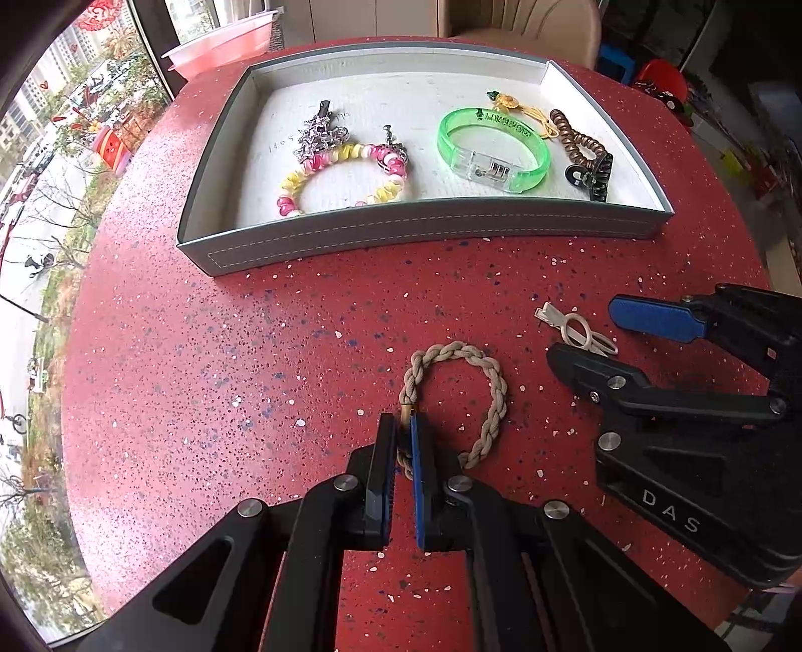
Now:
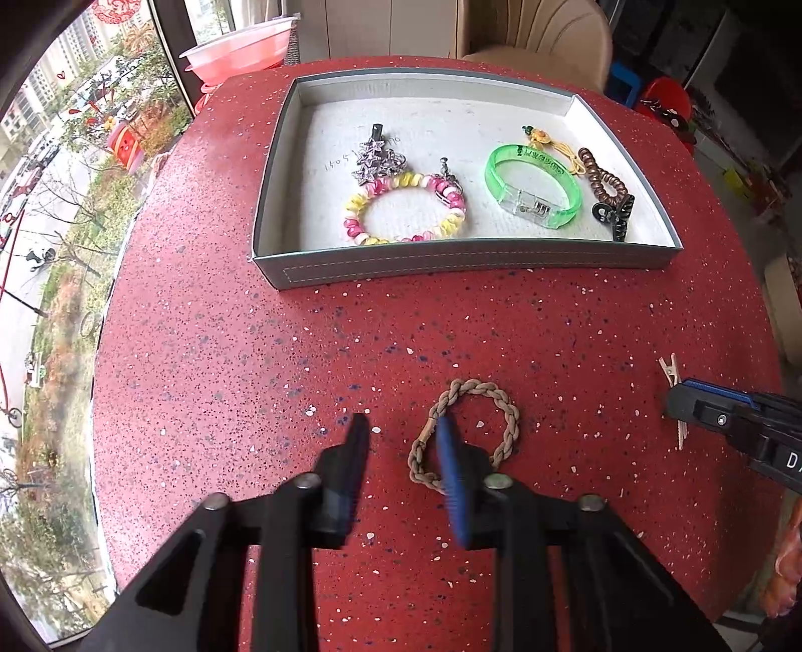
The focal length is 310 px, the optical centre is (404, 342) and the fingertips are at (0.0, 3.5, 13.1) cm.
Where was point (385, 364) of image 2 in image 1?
[311, 350]
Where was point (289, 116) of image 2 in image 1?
[240, 102]
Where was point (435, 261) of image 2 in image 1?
[366, 232]
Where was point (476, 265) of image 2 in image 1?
[417, 234]
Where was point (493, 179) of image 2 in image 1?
[443, 143]
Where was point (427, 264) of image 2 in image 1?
[358, 236]
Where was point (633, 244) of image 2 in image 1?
[610, 205]
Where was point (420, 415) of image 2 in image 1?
[348, 407]
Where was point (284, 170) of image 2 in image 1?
[228, 156]
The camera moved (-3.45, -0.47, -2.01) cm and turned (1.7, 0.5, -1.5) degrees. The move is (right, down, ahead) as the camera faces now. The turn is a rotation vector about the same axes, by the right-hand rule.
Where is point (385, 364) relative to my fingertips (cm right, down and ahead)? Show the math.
Same point in image 1: (311, 350)
Lens distortion: small
With the camera's turn undone = (311, 350) rotated by (-1.7, -0.5, 1.5) degrees = (308, 357)
Disparity in x = 308 − 385 = -77 px
Pixels from centre = 308 − 404 = -96 px
Depth = (focal length × move right − pixels from centre × move ahead) / disparity = (310 × (-3.45) − (-96) × (-2.01)) / (-77) = (-1069.5 − 192.96) / (-77) = -1262.46 / (-77) = 16.4 cm
Right of the camera = (x − centre x) × depth / focal length = (385 − 404) × 16.4 / 310 = -1.0 cm
Down from the camera = (y − centre y) × depth / focal length = (364 − 342) × 16.4 / 310 = 1.2 cm
From the fingertips = (right, down, depth) − fingertips = (-1.0, 1.2, 16.4) − (0.0, 3.5, 13.1) = (-1.0, -2.3, 3.3) cm
Between the fingers? no
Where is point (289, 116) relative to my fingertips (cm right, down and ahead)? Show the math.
Same point in image 1: (240, 102)
Lens distortion: too large to triangulate
Depth ≈ 18.8 cm
Right of the camera ≈ -9.3 cm
Down from the camera ≈ -18.3 cm
From the fingertips = (right, down, depth) − fingertips = (-9.3, -18.3, 18.8) − (0.0, 3.5, 13.1) = (-9.3, -21.8, 5.7) cm
Between the fingers? no
